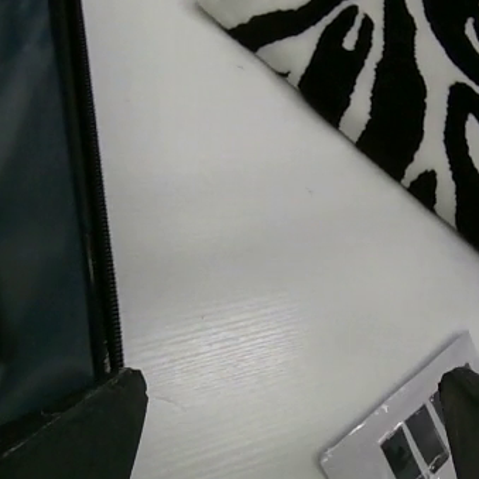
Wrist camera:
Q1. If the packet at (403, 459) were nudged toward the picture's centre line, which way would it travel, right or left?
A1. left

Q2. To hide the packet at (403, 459), which half of the photo should you cover, the left or right?
A2. right

